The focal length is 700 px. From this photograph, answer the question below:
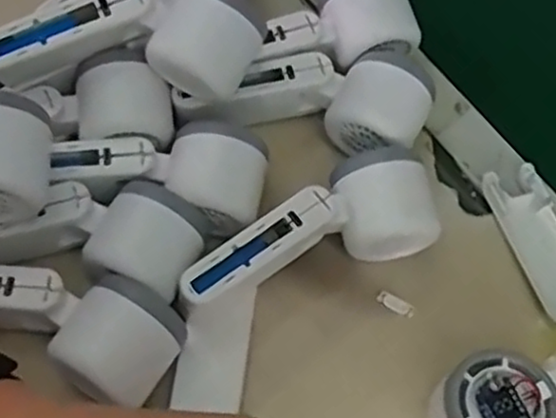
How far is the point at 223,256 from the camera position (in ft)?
1.266

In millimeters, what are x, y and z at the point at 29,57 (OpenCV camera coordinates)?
(-139, -85, 381)

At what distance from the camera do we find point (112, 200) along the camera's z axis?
399 mm

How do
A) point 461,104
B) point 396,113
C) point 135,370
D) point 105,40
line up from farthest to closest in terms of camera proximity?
point 461,104, point 396,113, point 105,40, point 135,370

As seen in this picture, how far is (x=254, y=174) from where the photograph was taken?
41.1 centimetres

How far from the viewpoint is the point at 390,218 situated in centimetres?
40.7

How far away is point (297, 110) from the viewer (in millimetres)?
458

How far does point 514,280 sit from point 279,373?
0.520 ft

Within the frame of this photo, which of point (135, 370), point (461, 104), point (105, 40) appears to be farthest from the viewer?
point (461, 104)

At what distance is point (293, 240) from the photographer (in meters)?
0.396

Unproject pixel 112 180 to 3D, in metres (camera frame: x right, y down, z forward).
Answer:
(-0.097, -0.017, 0.402)

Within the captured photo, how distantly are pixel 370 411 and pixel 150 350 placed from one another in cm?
13.4

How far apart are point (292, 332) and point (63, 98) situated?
19.8 cm

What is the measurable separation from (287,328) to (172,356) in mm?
80

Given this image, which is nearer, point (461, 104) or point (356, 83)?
point (356, 83)

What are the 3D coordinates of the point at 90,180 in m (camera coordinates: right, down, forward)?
(-0.109, -0.017, 0.399)

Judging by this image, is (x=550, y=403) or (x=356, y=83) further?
(x=356, y=83)

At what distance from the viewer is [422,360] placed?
1.389ft

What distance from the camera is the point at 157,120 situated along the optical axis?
42.2cm

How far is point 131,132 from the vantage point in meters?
0.412

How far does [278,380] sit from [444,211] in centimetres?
15.4

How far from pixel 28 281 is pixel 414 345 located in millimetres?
226

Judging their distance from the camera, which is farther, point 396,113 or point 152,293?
point 396,113
